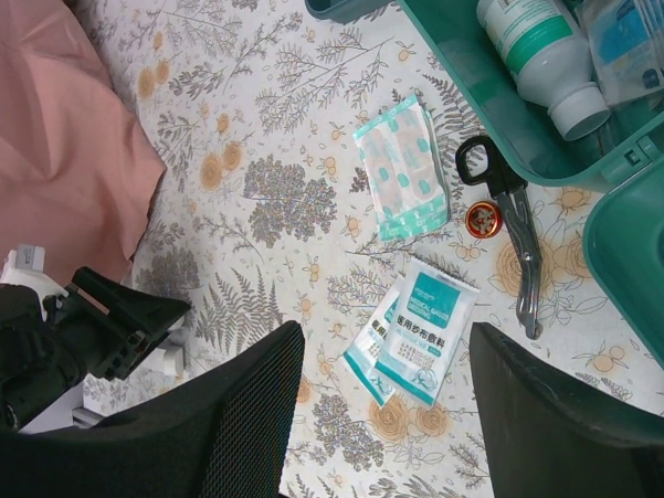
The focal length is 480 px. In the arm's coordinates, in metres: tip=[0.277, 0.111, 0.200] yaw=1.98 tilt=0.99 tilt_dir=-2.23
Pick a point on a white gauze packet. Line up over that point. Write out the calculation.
White gauze packet: pixel (438, 298)
Spot straight below the gripper: (570, 283)
Offset right in the image ≈ -0.094 m
Offset up in the image ≈ -0.015 m
Image right, in the arm's axes = (cos(yaw), sin(yaw)) = (cos(1.98), sin(1.98)) = (-0.398, 0.917)
Image up, in the arm's axes = (-sin(yaw), cos(yaw)) = (-0.917, -0.398)
Move = offset right × image right + offset up × image up = -0.094 × (-0.398, 0.917) + (-0.015) × (-0.917, -0.398) = (0.051, -0.080) m
Target = tip + move = (0.277, 0.111) + (0.051, -0.080) = (0.328, 0.031) m
Distance to move = √(0.051² + (-0.080)²) = 0.095 m
Lined up already (within 0.02 m)? 0.095 ≥ 0.02, so no
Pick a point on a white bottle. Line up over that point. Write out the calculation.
White bottle: pixel (541, 44)
Spot straight below the gripper: (570, 283)
Offset right in the image ≈ -0.003 m
Offset up in the image ≈ 0.134 m
Image right, in the arm's axes = (cos(yaw), sin(yaw)) = (cos(1.98), sin(1.98)) = (-0.398, 0.917)
Image up, in the arm's axes = (-sin(yaw), cos(yaw)) = (-0.917, -0.398)
Move = offset right × image right + offset up × image up = -0.003 × (-0.398, 0.917) + 0.134 × (-0.917, -0.398) = (-0.122, -0.056) m
Target = tip + move = (0.277, 0.111) + (-0.122, -0.056) = (0.155, 0.055) m
Distance to move = √((-0.122)² + (-0.056)²) = 0.134 m
Lined up already (within 0.02 m)? 0.134 ≥ 0.02, so no
